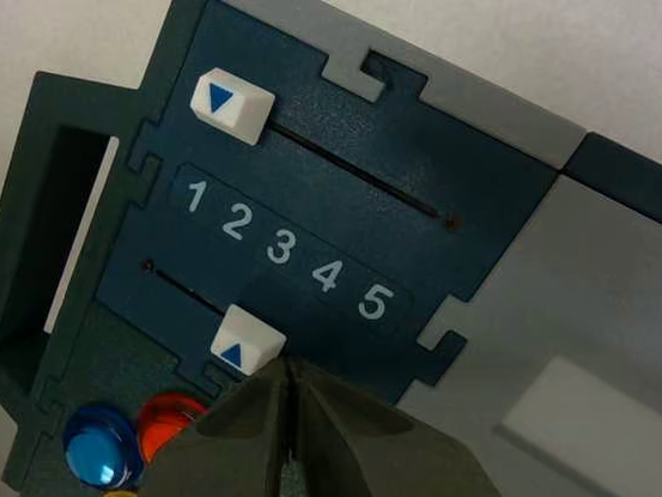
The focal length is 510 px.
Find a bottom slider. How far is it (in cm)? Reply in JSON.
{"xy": [246, 339], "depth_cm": 14.6}
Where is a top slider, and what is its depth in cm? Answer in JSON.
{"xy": [231, 107], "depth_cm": 12.4}
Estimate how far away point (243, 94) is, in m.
0.124
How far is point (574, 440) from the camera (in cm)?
13.0
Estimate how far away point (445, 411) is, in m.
0.139
